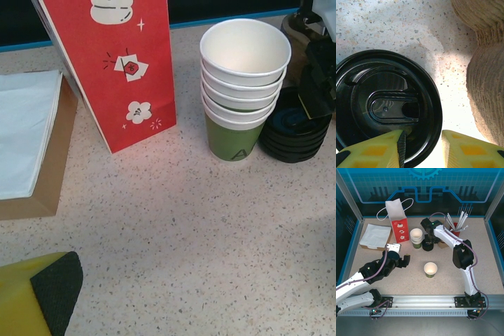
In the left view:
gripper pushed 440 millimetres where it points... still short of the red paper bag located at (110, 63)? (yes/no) no
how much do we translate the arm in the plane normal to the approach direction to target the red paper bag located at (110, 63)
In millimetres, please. left: 110 / up: 41
